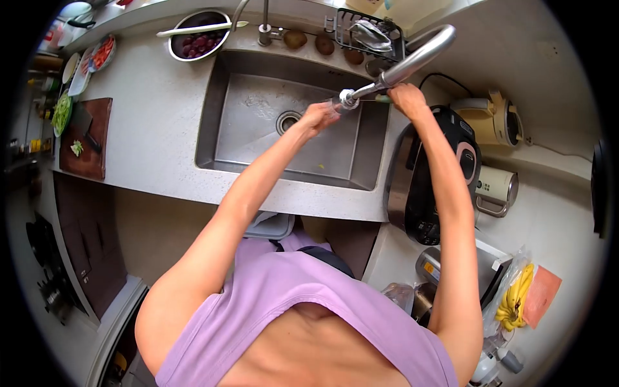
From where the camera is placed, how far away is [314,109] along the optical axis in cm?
45.8

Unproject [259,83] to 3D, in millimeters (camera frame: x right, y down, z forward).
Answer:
(-174, -400, 664)

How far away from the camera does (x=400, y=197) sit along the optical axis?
462mm

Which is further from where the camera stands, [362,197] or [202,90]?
[362,197]

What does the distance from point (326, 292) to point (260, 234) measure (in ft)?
1.531

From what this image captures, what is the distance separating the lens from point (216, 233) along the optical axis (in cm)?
24.6

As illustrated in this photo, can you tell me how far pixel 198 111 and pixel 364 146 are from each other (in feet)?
2.098

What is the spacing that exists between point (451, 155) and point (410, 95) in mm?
172

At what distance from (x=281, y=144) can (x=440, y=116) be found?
410mm

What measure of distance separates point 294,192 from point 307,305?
0.314 meters

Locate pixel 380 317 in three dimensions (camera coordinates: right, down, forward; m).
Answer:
(0.101, 0.172, 0.211)

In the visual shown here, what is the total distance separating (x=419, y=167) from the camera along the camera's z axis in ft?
1.363

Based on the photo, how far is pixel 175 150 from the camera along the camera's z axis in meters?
0.458

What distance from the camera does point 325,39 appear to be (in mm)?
427

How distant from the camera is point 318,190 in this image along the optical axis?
1.851 ft

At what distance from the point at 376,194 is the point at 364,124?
338 millimetres

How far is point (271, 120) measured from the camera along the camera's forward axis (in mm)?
711

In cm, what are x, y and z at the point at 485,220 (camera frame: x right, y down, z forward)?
(84.1, 14.7, 62.4)

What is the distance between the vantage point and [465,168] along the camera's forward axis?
375mm
